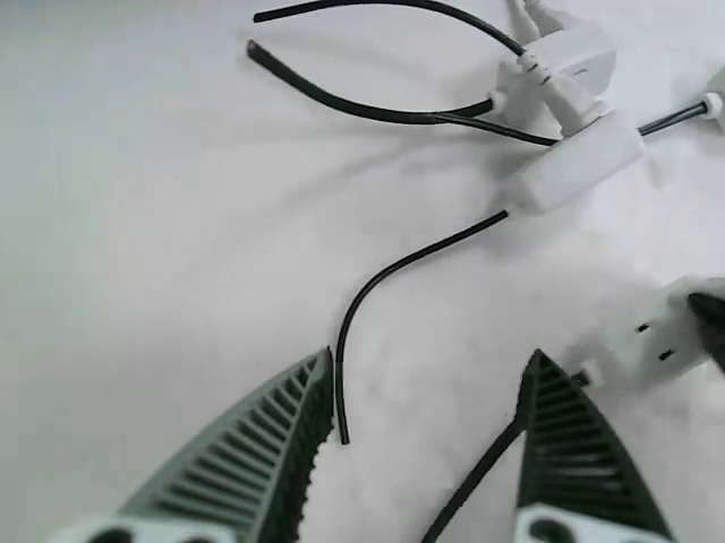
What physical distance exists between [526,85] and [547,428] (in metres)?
0.145

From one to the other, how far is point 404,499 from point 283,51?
18.9cm

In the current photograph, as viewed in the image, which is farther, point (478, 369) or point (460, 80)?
point (460, 80)

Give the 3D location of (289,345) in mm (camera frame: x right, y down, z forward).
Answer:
(-23, 30, 194)

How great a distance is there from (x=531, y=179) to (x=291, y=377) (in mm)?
118

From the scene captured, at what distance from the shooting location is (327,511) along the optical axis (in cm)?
18.0

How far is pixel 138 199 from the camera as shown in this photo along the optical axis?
0.691ft

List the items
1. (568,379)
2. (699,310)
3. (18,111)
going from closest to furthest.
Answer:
(568,379), (699,310), (18,111)

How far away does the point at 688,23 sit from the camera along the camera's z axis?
0.223 metres

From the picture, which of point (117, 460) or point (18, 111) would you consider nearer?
point (117, 460)

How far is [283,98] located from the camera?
222 mm

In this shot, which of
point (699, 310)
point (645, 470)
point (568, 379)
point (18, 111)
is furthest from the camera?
point (18, 111)

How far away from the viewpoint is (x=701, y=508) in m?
0.178

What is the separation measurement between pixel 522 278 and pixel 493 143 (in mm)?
60

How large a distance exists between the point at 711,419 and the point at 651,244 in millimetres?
66

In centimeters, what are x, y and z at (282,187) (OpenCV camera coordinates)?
(-2.8, -3.2, 21.1)

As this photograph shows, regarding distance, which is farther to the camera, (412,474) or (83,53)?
(83,53)

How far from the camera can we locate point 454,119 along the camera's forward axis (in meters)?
0.202

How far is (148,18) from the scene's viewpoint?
0.233 meters

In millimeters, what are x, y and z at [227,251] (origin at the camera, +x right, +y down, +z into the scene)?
(-49, -6, 204)

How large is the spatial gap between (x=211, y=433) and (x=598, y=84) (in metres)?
0.195

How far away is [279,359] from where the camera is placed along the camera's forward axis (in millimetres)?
193

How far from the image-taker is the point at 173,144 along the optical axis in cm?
21.7
